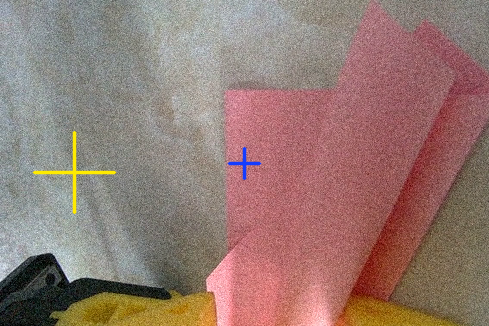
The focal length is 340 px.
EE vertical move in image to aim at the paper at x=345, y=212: up
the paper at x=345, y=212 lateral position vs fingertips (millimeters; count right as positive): +16
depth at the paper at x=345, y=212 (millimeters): 82
